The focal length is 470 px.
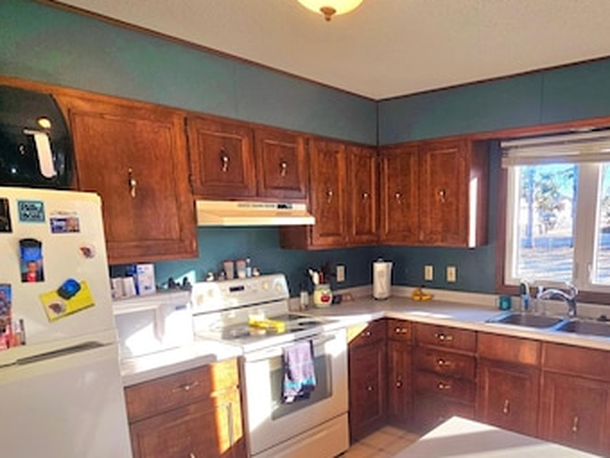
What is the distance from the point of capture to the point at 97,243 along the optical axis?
1.94 meters

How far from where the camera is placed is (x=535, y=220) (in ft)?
10.2

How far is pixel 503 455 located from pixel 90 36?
2.44 metres

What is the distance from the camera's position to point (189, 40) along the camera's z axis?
9.05 ft

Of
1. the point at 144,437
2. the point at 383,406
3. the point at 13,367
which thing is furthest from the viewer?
the point at 383,406

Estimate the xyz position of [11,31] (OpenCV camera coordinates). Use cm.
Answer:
(-111, -74, 233)

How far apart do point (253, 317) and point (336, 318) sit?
0.51m

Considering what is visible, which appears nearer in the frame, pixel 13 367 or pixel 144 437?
pixel 13 367

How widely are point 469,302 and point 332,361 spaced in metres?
1.20

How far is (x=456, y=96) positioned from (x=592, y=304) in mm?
1671

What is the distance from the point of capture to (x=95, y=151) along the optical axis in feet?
7.95

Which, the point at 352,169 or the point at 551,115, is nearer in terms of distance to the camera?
the point at 551,115

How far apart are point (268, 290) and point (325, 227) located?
0.58 m

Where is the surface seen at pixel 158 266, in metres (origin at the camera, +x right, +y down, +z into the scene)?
(-0.75, 0.24, 2.82)

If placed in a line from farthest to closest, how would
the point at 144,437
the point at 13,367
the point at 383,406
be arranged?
the point at 383,406, the point at 144,437, the point at 13,367

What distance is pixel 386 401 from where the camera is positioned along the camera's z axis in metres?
3.27

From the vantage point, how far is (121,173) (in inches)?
97.8

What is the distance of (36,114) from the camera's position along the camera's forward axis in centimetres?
206

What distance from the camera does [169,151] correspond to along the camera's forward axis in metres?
2.65

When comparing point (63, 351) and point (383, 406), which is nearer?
point (63, 351)

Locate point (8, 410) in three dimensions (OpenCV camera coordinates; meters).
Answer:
(-0.90, 0.59, 1.64)

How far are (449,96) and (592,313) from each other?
176cm

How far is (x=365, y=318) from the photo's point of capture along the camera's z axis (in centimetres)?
306
